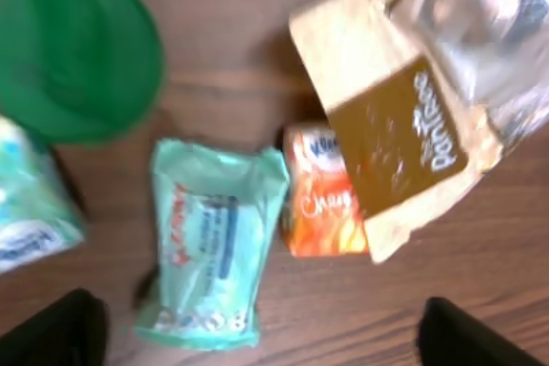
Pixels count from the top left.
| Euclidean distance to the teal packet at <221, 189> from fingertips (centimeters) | 14 |
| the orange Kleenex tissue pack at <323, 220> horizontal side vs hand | right |
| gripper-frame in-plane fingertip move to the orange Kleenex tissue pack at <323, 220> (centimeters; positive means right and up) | 4, -7 |
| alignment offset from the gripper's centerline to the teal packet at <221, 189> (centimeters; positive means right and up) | -2, -5 |
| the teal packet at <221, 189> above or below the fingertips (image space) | above |
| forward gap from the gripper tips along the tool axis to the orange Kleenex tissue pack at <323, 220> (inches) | 5 |
